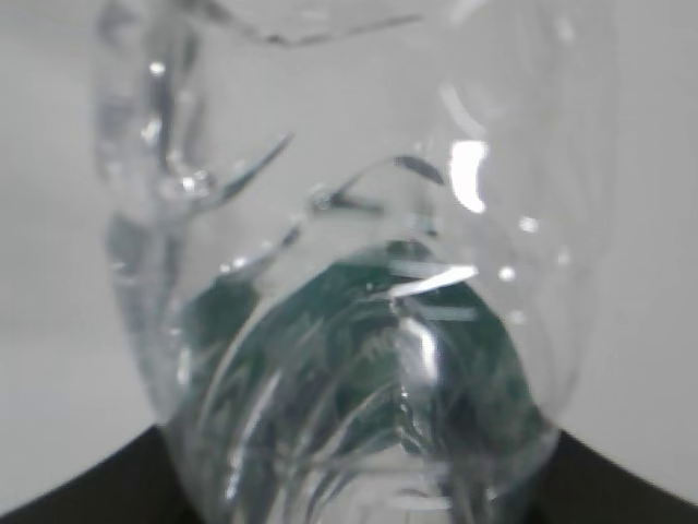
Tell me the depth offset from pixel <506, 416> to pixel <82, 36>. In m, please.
0.213
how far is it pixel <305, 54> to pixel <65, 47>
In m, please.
0.132
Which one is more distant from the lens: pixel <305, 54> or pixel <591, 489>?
pixel <305, 54>
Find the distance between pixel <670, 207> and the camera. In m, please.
0.349
